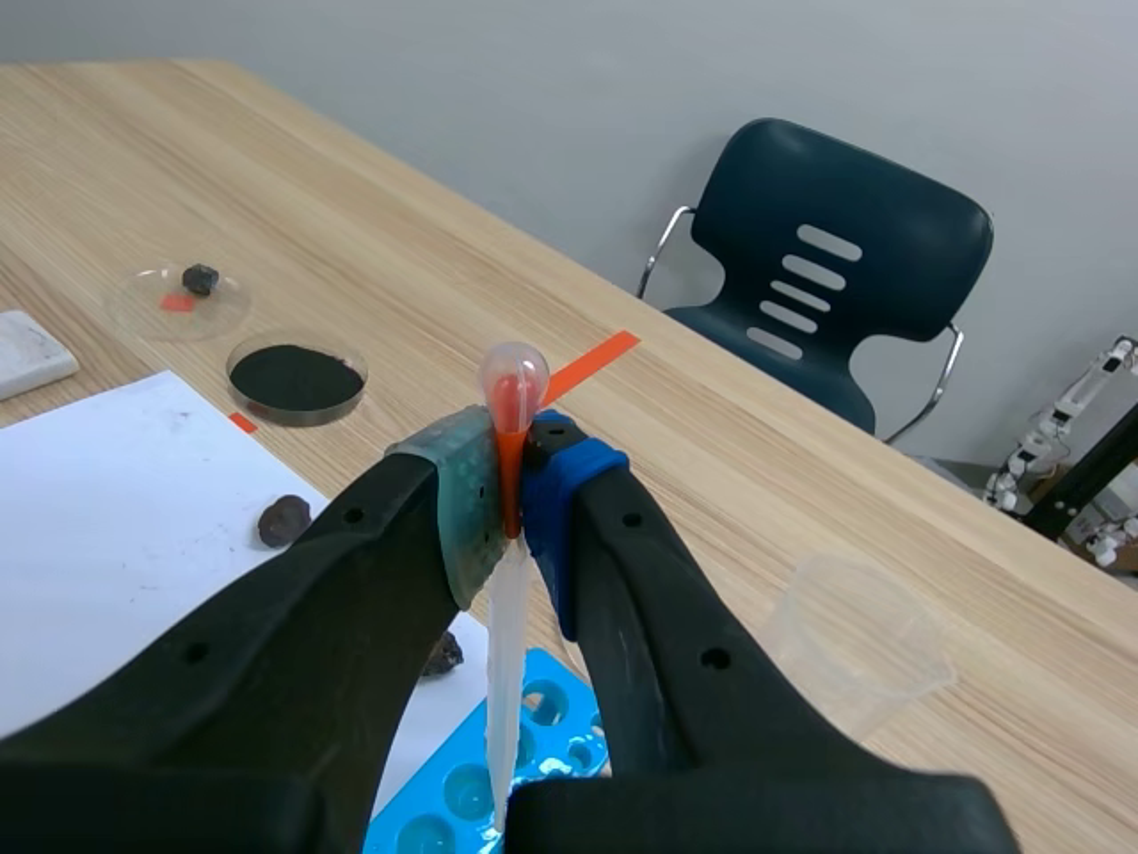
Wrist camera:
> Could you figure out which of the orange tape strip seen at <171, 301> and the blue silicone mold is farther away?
orange tape strip
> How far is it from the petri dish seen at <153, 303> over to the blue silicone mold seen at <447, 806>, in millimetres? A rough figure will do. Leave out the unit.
421
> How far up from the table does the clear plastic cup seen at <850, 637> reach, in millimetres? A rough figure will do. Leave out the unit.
95
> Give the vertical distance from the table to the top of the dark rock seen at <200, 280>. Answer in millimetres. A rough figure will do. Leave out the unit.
16
